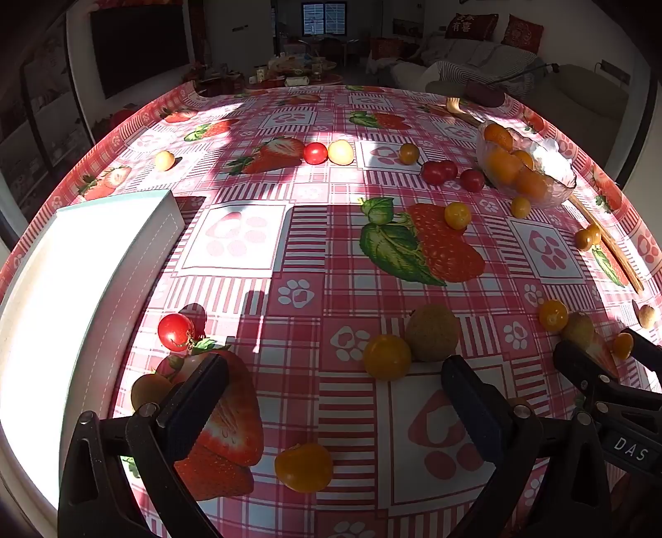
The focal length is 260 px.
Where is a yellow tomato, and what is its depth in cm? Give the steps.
Position in the image: (387, 357)
Edges: (362, 357), (411, 357)
Apparent size = 411 - 362 = 49 px
True size ~ 2.0 cm
Distance from the camera = focal length * true size / apparent size = 260 * 2.0 / 49 = 10.6 cm
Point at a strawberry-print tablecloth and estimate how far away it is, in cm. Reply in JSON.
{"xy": [315, 248], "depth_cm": 15.5}
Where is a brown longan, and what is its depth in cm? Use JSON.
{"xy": [432, 332], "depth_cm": 10.3}
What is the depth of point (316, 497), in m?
0.077
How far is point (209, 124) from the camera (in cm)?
32.3
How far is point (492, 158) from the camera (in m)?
0.192
